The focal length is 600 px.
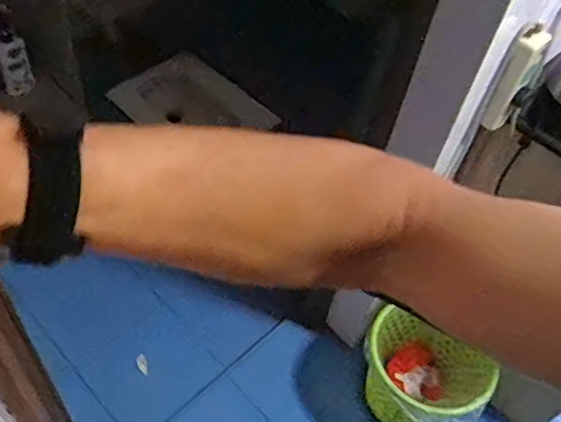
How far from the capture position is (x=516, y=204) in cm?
31.2

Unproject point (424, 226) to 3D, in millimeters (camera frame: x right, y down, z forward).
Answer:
(70, 7, 298)

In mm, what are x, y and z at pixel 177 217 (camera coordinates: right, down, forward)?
(-47, 3, 270)

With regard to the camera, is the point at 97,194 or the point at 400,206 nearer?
the point at 97,194

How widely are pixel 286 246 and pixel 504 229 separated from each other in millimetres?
105

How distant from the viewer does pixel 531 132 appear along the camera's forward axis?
103.2cm

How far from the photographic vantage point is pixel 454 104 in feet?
3.33

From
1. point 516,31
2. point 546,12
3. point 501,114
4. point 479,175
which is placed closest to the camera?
point 516,31

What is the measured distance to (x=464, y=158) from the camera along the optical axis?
1.10 meters

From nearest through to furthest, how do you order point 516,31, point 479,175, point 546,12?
point 516,31, point 479,175, point 546,12

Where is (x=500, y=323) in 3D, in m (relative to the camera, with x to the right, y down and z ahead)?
(0.100, 0.051, 0.280)

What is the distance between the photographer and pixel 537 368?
276mm

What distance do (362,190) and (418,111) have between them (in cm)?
78.0

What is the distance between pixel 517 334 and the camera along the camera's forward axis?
0.906ft

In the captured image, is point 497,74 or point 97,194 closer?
point 97,194

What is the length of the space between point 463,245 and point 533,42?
0.72 m

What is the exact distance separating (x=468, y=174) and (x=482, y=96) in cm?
17.6

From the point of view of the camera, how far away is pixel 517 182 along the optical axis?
1.09m

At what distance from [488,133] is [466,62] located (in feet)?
0.52

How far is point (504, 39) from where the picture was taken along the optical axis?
900mm

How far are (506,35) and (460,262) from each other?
2.333 feet

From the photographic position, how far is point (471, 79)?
974 mm
